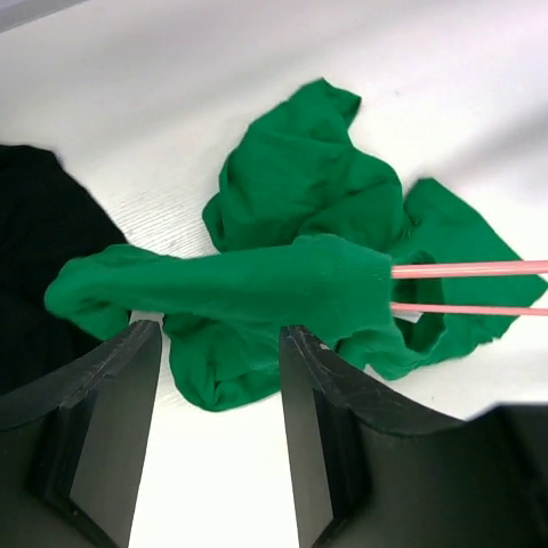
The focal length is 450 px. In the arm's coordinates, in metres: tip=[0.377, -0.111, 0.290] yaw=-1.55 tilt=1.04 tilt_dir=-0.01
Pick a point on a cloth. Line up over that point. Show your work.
Cloth: pixel (311, 222)
Going straight down, the gripper lands at: (215, 343)
Error right in the picture ≈ 0.081 m
Error up in the picture ≈ 0.103 m
Picture right, in the arm's axes = (cos(yaw), sin(yaw)) = (cos(-1.55), sin(-1.55)) = (0.021, -1.000)
Picture up, in the arm's axes = (-sin(yaw), cos(yaw)) = (1.000, 0.021)
Move = error right · picture right + error up · picture up = 0.081 · (0.021, -1.000) + 0.103 · (1.000, 0.021) = (0.105, -0.079) m
Goal = tip + move = (0.377, -0.111) + (0.105, -0.079) = (0.482, -0.190) m
Distance to move = √(0.105² + (-0.079)²) = 0.131 m
Lined up before moving (within 0.02 m)? 0.131 ≥ 0.02, so no
